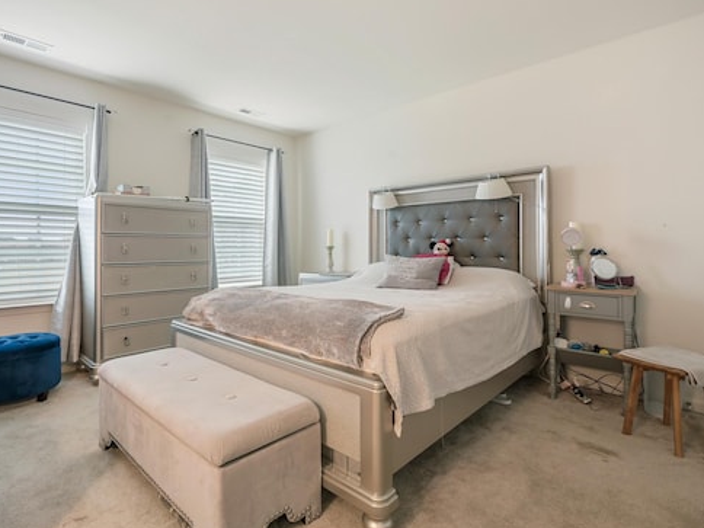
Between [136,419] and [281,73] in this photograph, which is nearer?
[136,419]

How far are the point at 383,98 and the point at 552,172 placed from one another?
1789 millimetres

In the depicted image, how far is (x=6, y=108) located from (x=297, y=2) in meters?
2.61

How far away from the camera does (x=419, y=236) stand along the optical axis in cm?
397

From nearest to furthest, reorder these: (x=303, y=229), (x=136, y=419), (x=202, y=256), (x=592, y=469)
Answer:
(x=136, y=419)
(x=592, y=469)
(x=202, y=256)
(x=303, y=229)

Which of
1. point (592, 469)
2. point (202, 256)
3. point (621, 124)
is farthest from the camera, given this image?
point (202, 256)

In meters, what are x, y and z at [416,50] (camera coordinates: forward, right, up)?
(3.05, 0.50, 1.71)

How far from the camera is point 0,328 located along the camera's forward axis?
9.69 ft

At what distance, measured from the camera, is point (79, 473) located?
6.01ft

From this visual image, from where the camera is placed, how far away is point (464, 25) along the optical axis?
273 cm

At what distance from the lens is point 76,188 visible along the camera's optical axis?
3.34 m

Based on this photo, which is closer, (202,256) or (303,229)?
(202,256)

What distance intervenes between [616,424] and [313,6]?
3284mm

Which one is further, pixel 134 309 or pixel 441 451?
pixel 134 309

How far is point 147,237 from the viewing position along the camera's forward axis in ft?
10.6

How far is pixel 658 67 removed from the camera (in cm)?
288

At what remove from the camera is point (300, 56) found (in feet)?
10.1

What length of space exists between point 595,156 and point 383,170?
201 cm

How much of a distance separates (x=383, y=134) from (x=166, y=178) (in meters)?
2.46

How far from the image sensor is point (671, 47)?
112 inches

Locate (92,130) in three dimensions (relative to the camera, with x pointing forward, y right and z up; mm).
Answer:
(3382, -2476, 1273)

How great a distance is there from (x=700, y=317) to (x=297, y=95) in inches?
146

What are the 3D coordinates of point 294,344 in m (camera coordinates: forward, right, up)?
(1.85, -0.29, -0.38)
